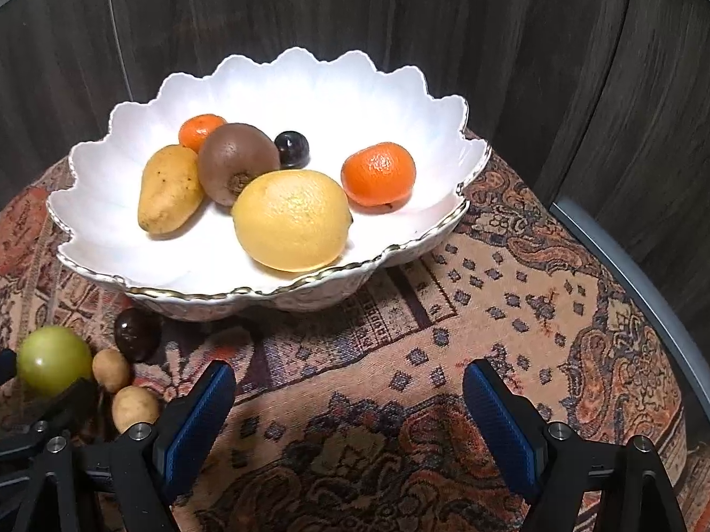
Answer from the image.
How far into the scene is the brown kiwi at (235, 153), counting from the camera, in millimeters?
About 181 mm from the camera.
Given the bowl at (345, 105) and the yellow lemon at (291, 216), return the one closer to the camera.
Going with the yellow lemon.
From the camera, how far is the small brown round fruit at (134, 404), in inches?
It's 4.7 in away.
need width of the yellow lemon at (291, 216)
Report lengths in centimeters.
Best guess: 6.0 cm.
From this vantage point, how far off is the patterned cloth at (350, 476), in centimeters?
Around 12.3 cm.
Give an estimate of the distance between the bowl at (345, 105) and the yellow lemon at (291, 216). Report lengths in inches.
Roughly 6.9 in.
